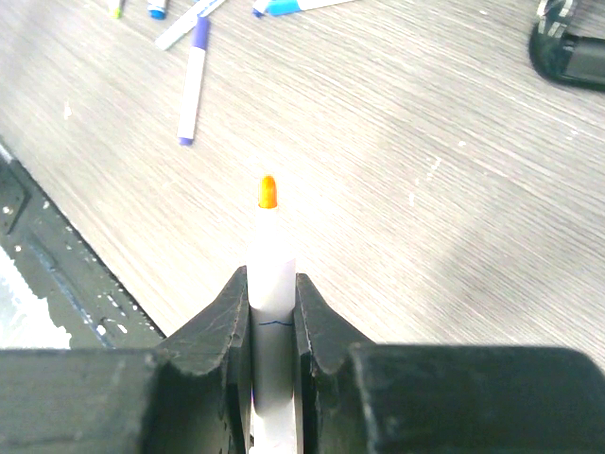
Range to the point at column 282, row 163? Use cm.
35
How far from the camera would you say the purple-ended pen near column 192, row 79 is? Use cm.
39
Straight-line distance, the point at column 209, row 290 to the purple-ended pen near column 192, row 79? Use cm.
20
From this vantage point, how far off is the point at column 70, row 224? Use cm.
47
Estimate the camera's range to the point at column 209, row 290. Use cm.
38
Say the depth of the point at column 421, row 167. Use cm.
30
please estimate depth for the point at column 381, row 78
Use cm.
32
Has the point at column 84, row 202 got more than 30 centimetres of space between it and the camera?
yes
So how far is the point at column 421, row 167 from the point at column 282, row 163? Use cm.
11
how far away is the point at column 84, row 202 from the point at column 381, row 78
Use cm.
35
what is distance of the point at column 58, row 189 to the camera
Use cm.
48
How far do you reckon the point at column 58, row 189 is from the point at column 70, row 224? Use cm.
5
